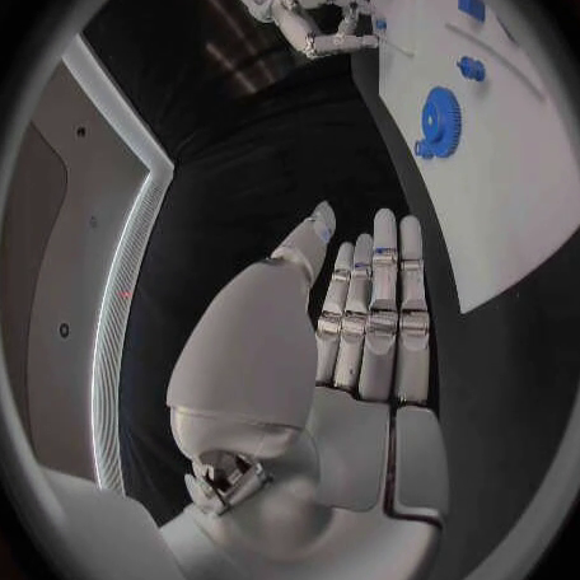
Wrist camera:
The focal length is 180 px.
In the real scene, the surface at (151, 330) and the surface at (205, 165) are separated by 112 centimeters, point to point.
Of the surface at (190, 258) and the surface at (439, 340), the one with the larger depth is the surface at (190, 258).
Measured from the camera, the surface at (200, 165) is 126 centimeters away.
From where the picture was taken, the surface at (394, 141) is about 25 centimeters away.
